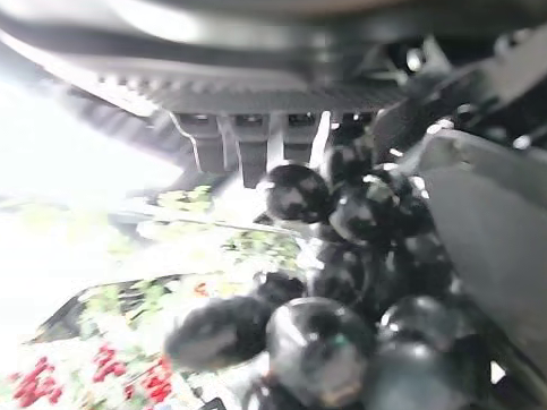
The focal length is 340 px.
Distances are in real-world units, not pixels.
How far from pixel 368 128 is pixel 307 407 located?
0.289 ft

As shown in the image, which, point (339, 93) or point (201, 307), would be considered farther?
point (201, 307)

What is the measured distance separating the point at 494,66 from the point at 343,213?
0.337 feet

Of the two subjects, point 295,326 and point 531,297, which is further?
point 295,326

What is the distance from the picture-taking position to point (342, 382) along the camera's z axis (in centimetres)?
7.8

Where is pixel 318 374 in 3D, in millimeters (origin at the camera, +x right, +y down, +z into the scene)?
(11, 40, 79)

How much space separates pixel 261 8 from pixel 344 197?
8.5 cm

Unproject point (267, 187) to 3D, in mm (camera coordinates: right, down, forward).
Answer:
(-2, -6, 128)

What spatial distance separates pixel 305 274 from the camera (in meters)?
0.12

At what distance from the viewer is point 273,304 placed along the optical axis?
11.1cm

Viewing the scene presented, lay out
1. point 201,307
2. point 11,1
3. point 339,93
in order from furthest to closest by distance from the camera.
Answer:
1. point 201,307
2. point 339,93
3. point 11,1

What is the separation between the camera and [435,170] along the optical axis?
68 millimetres

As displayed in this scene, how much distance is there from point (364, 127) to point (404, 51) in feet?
0.22

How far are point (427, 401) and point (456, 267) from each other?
0.03 meters

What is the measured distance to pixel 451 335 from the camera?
0.255ft

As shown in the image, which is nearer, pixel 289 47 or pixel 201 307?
pixel 289 47

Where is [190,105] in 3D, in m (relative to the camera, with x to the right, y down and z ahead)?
(-0.019, -0.022, 0.079)

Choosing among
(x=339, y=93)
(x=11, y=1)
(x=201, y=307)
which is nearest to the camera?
(x=11, y=1)

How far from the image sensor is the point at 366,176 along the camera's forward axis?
127 millimetres

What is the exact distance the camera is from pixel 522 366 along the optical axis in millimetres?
70

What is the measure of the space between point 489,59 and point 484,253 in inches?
1.31

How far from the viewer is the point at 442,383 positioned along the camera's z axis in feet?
0.24

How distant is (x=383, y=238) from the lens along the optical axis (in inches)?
4.58
